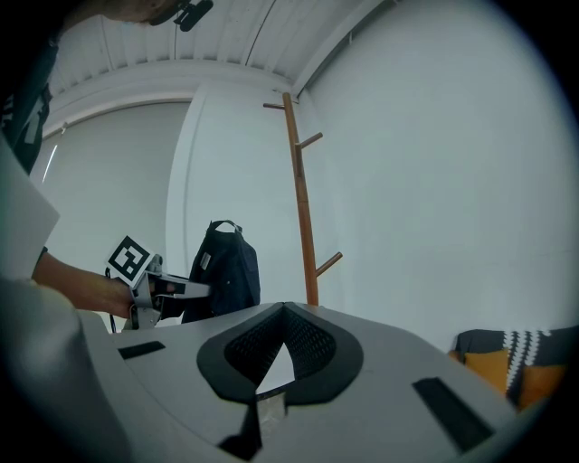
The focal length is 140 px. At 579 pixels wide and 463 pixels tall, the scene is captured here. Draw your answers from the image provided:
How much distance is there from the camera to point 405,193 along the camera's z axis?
0.532 metres

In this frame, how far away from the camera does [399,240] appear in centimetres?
57.8

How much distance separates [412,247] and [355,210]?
0.392 m

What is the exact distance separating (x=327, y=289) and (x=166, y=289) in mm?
949

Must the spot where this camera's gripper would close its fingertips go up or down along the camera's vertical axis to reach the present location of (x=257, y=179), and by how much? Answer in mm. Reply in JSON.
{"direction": "up", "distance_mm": 387}

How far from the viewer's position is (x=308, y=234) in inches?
14.22

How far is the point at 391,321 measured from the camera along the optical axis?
0.590m

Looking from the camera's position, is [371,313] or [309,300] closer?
[309,300]

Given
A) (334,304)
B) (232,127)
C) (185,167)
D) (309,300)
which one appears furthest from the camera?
(334,304)

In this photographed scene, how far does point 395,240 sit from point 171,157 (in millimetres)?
1402

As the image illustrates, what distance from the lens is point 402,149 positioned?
50.6 cm

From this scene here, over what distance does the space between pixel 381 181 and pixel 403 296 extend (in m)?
0.624

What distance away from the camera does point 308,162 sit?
3.337ft

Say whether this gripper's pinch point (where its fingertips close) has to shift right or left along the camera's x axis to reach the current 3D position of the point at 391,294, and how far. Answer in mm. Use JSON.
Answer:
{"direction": "right", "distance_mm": 568}

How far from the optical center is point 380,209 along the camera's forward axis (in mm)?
662

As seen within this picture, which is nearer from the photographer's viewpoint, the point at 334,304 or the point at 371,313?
the point at 371,313

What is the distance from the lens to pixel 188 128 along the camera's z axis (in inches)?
25.15

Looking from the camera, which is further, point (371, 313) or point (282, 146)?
point (282, 146)

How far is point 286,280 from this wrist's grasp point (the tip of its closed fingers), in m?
0.751

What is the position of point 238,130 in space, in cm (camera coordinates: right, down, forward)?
(-34.9, -71.2, 79.1)

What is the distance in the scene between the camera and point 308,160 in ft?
3.338

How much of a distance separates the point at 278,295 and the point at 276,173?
788mm

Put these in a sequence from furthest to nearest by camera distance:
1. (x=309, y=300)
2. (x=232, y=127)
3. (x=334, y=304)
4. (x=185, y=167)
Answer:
(x=334, y=304) → (x=232, y=127) → (x=185, y=167) → (x=309, y=300)

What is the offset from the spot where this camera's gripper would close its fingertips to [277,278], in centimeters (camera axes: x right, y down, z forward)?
(-6.0, 22.5, 68.6)

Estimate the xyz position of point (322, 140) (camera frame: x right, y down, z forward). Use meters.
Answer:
(0.278, -0.754, 0.977)

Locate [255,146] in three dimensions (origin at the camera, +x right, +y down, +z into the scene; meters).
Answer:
(-0.226, -0.588, 0.834)

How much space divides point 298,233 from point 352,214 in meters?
0.373
